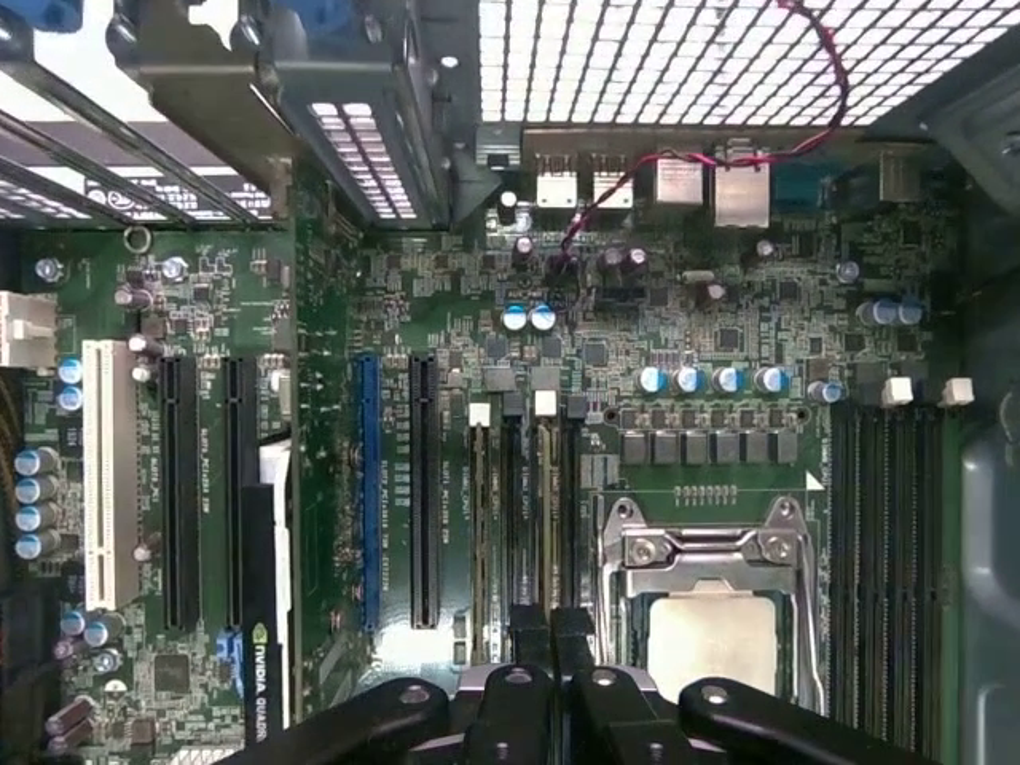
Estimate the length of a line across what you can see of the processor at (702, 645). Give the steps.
Real size ~ 4.3 cm
Edges: (648, 648), (777, 641)
Apparent size = sqrt((777 - 648)**2 + (648 - 641)**2) = 129 px
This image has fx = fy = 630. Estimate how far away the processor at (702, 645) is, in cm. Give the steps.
Distance from the camera = focal length * real size / apparent size = 630 * 4.3 / 129 = 21.0 cm
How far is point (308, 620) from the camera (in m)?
0.15
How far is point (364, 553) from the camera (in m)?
0.20
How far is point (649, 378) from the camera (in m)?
0.21
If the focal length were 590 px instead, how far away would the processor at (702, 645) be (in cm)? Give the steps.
Distance from the camera = focal length * real size / apparent size = 590 * 4.3 / 129 = 19.7 cm
